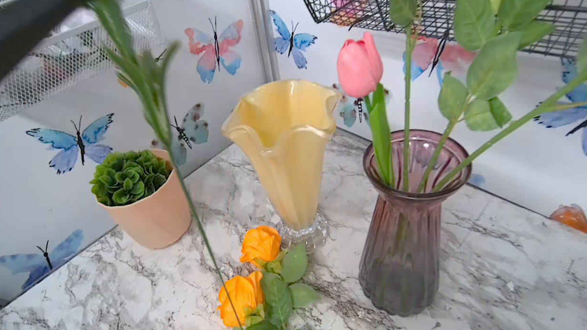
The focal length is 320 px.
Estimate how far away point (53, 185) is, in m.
0.59
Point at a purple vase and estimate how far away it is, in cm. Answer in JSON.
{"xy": [405, 234], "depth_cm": 33.1}
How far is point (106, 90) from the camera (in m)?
0.60
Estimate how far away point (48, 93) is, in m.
0.39
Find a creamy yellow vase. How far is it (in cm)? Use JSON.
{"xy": [288, 150], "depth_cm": 35.9}
